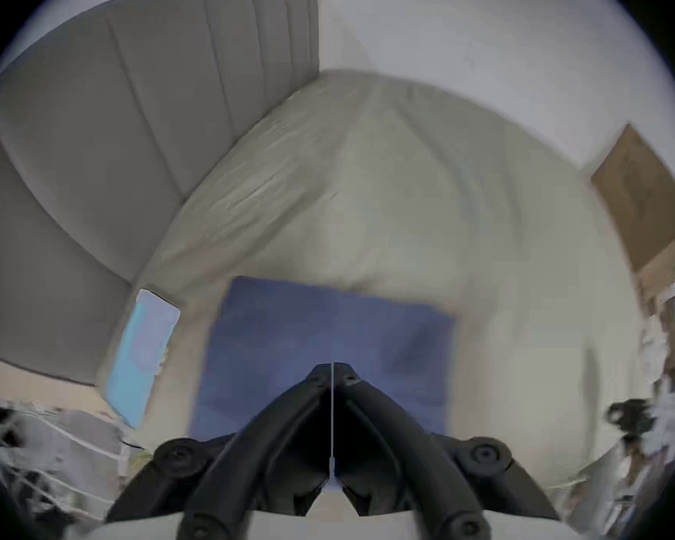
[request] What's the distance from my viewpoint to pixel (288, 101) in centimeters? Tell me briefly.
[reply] Approximately 47.6 cm.
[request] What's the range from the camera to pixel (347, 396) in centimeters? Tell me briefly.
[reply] About 7.5 cm.
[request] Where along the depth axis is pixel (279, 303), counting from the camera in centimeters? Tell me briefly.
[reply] 22.6 cm or so.
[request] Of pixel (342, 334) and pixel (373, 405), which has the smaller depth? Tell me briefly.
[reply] The closer one is pixel (373, 405).
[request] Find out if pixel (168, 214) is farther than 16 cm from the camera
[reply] Yes.
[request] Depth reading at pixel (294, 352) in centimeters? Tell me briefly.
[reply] Pixel (294, 352) sits about 20.8 cm away.
